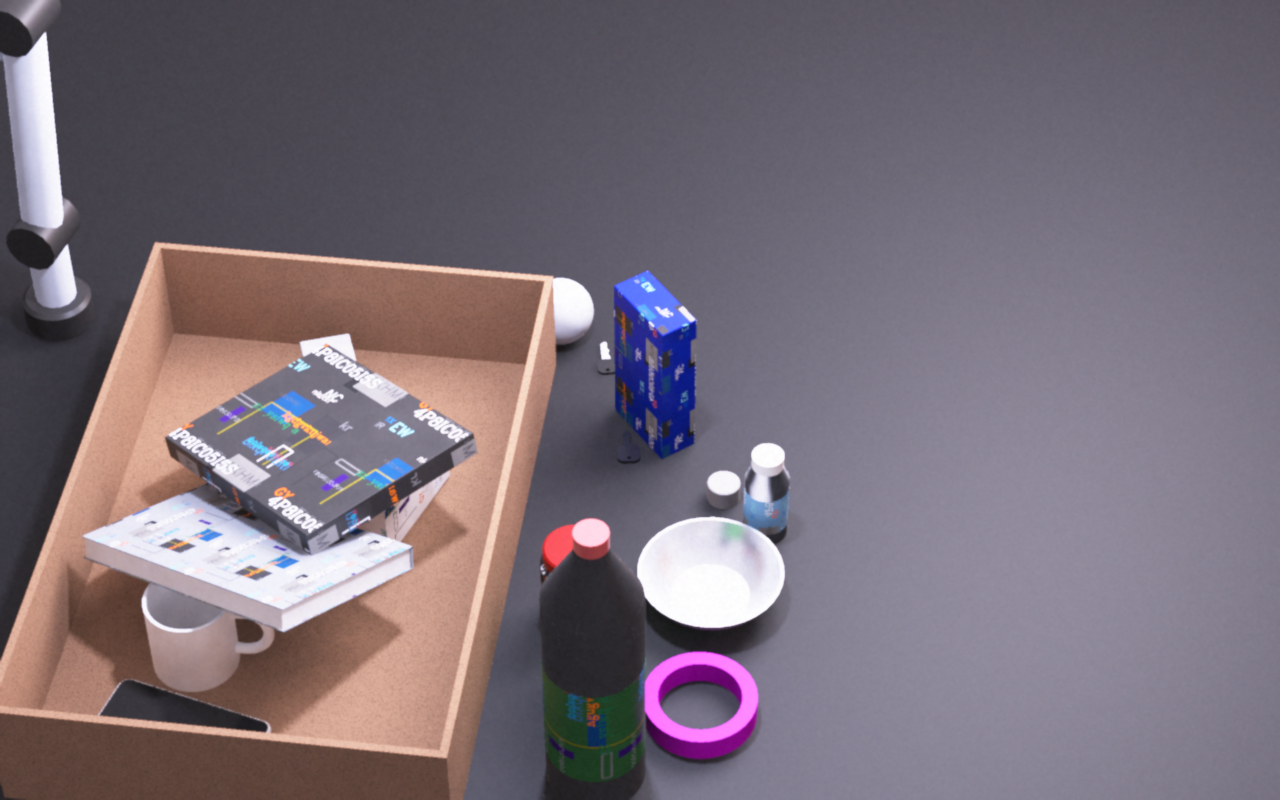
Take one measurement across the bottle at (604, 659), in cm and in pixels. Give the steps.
True size ≈ 8.5 cm
Opposite edges: (542, 660), (644, 659)
Apparent size = sqrt((644 - 542)^2 + (660 - 659)^2) = 102 px
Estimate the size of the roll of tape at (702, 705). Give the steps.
True size ≈ 9.8 cm
Opposite edges: (646, 705), (756, 705)
Apparent size = 756 - 646 = 110 px
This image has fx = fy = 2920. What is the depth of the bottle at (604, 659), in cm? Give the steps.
Depth = focal length * true size / apparent size = 2920 * 8.5 / 102 = 243.3 cm
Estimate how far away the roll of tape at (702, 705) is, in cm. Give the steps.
Depth = focal length * true size / apparent size = 2920 * 9.8 / 110 = 260.1 cm
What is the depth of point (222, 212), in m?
3.110
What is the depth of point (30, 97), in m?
2.756
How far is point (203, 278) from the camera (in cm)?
291.3
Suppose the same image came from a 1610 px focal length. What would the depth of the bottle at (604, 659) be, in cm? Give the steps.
Depth = focal length * true size / apparent size = 1610 * 8.5 / 102 = 134.2 cm
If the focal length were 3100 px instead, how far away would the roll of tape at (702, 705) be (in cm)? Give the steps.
Depth = focal length * true size / apparent size = 3100 * 9.8 / 110 = 276.2 cm
